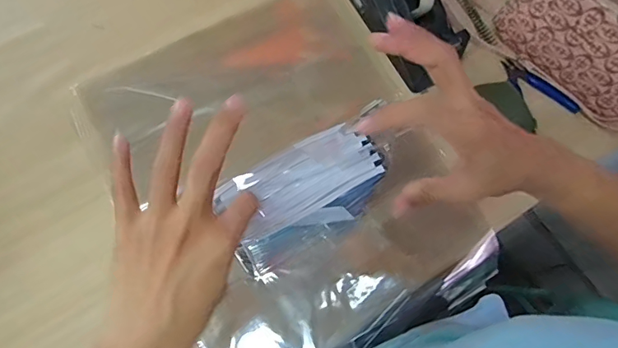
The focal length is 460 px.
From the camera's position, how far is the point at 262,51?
0.714 m

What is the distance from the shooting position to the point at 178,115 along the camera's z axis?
285 millimetres

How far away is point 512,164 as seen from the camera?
33.3 cm

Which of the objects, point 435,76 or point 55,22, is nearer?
point 435,76

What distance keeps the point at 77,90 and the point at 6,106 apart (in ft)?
0.332

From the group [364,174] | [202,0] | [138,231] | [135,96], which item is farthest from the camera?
[202,0]

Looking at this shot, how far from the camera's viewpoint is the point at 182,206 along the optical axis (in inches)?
10.94

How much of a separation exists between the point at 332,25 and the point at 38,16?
446 millimetres

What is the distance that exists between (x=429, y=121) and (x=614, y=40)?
42.6 cm

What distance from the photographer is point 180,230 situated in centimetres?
27.6

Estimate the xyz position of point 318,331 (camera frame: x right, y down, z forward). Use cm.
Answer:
(1.1, 20.6, 59.4)

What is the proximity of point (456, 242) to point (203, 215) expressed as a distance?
1.472 feet

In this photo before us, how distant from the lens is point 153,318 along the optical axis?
0.263 meters

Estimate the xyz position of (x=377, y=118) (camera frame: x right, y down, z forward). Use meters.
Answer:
(0.045, -0.037, 0.315)

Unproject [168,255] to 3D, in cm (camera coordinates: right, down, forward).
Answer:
(-8.4, 4.9, 27.3)

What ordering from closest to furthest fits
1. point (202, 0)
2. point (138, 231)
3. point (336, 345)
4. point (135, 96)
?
1. point (138, 231)
2. point (336, 345)
3. point (135, 96)
4. point (202, 0)

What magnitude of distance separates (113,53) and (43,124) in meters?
0.148

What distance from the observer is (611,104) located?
0.662 m

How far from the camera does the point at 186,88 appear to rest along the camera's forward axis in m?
0.688

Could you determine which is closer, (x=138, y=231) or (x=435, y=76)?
(x=138, y=231)

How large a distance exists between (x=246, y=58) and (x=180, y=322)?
1.679 ft

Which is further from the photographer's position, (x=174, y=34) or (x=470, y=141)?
(x=174, y=34)

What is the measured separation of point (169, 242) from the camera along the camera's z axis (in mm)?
274
